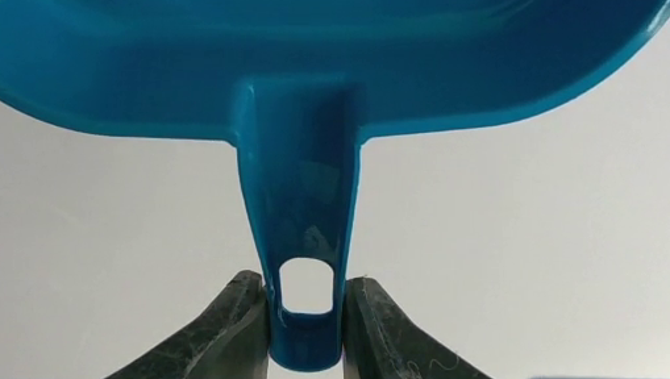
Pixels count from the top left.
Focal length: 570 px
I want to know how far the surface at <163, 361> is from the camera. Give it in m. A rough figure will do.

0.08

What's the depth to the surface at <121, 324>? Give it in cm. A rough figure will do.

31

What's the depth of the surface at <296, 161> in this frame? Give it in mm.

105

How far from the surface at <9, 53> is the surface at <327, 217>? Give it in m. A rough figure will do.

0.06

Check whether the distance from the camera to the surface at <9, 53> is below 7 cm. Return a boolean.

false

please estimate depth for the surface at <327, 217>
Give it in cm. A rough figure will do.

11

